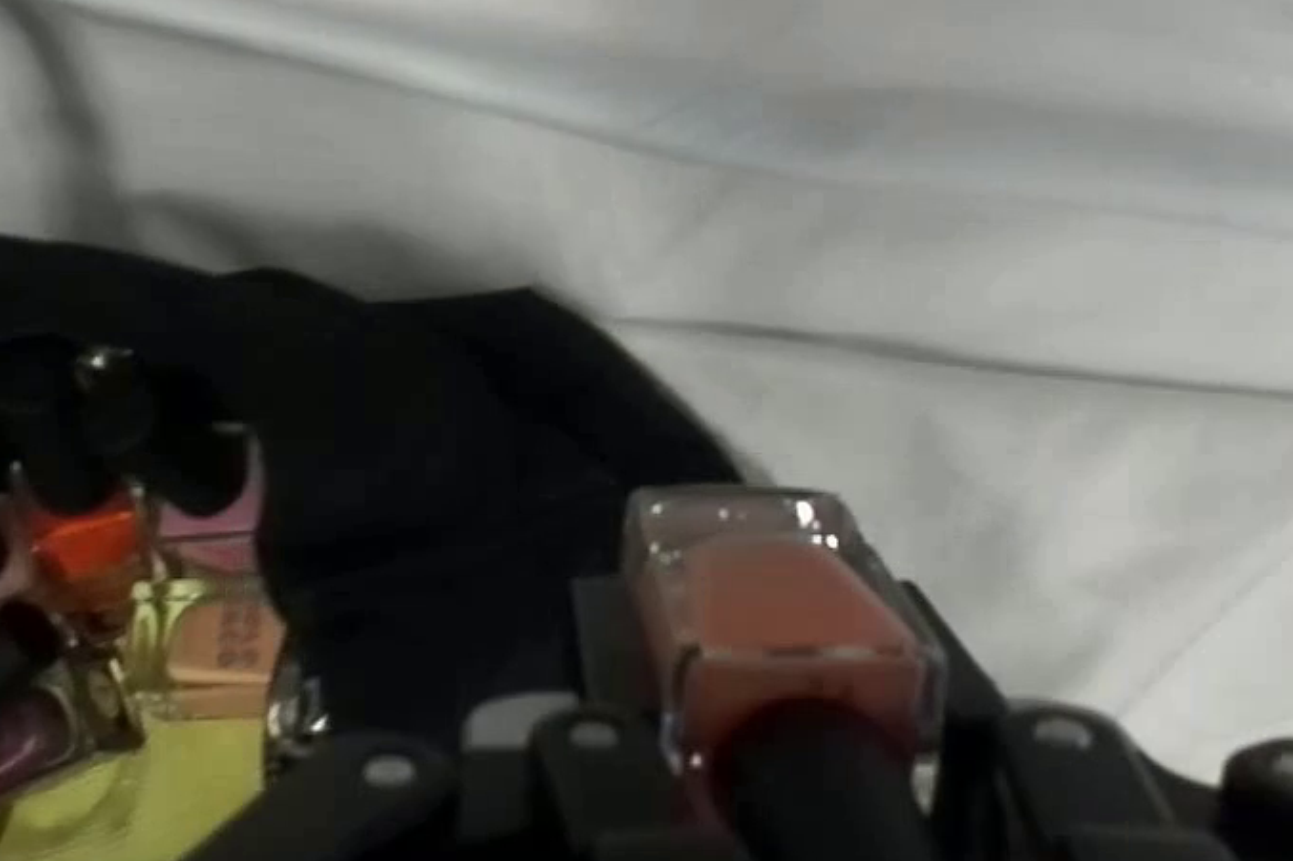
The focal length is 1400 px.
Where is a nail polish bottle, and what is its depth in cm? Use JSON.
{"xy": [770, 606], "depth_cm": 14.5}
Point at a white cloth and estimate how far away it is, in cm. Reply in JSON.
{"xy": [1093, 132], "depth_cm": 30.6}
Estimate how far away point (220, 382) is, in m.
0.23
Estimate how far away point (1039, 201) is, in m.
0.31
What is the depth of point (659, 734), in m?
0.14
